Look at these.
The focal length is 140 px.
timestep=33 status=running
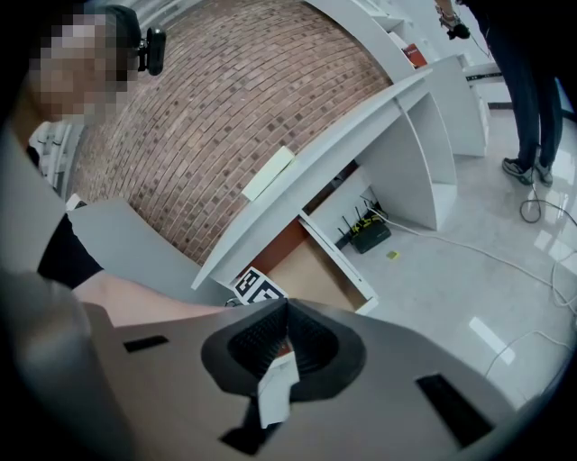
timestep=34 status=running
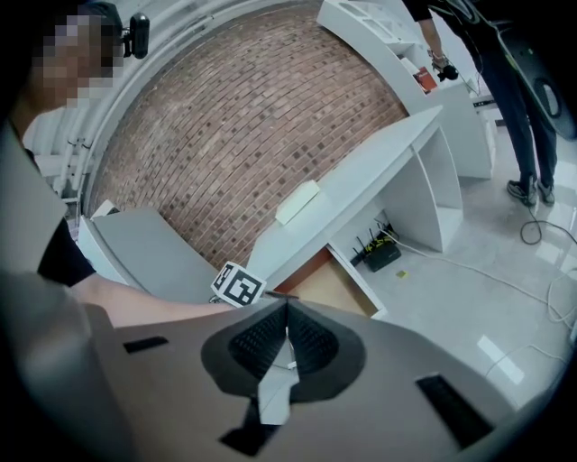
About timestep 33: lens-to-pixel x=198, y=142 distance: 623 millimeters
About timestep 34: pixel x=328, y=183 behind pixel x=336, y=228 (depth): 222 millimeters
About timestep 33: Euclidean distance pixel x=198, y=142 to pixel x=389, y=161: 1048 millimeters
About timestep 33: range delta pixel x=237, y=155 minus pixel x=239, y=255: 376 millimeters
